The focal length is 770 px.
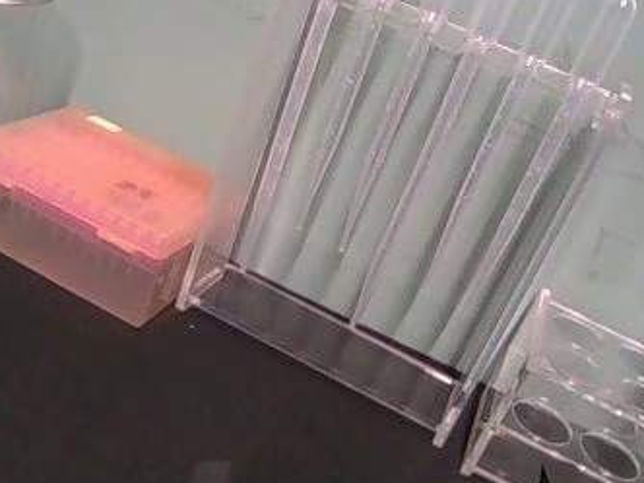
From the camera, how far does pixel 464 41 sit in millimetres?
342

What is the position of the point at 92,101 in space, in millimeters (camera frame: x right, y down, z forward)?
(-136, -83, 459)

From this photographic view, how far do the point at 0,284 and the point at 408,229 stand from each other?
20.8 centimetres

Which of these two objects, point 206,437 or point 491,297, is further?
point 491,297

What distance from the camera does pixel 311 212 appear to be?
0.432m

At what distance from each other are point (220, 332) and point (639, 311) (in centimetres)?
22.0

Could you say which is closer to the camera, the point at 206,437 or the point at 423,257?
the point at 206,437

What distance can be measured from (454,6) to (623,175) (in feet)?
0.386

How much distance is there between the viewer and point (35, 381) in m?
0.327

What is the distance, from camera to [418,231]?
413 mm

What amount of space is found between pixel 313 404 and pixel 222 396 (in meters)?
0.046

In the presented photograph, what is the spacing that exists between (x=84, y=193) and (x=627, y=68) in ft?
0.871

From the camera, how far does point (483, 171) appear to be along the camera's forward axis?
1.264 ft

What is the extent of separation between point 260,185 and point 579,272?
0.584ft

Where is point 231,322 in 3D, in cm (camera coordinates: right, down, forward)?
(-4.7, 4.3, 40.4)

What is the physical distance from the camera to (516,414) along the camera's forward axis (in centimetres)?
37.2

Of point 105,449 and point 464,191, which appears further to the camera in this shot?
point 464,191

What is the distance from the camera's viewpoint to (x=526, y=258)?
1.308 ft

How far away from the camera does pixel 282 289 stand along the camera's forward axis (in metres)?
0.451

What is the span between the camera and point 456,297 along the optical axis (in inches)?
16.55

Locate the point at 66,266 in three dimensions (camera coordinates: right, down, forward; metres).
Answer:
(-0.125, 0.012, 0.381)
